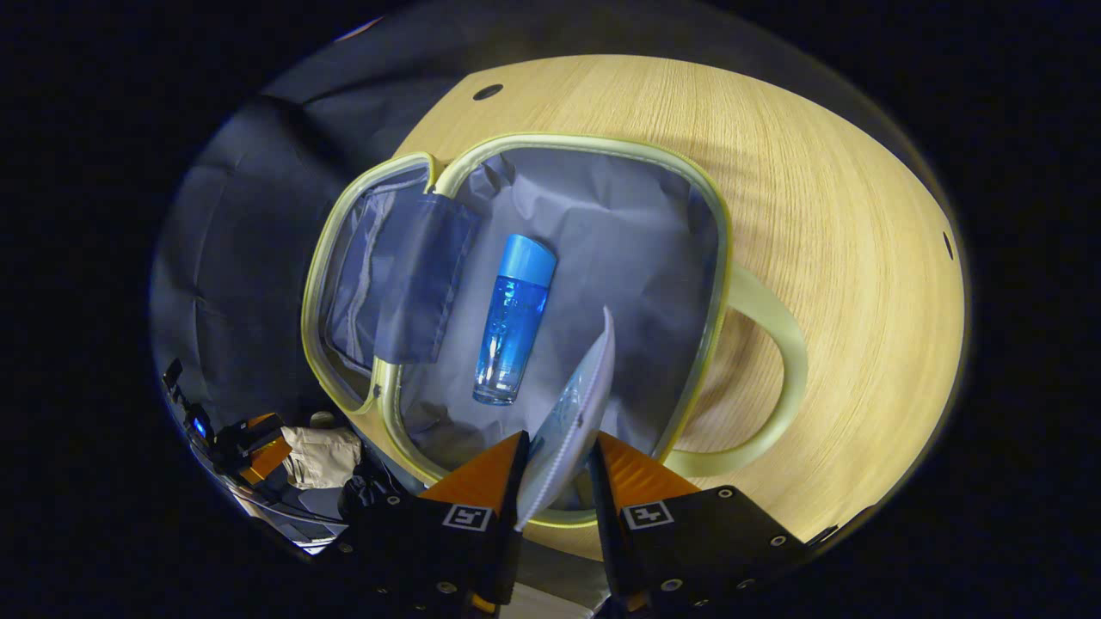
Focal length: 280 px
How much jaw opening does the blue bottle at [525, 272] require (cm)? Maybe 4.0 cm.
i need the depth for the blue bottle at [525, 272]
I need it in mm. Roughly 207 mm.
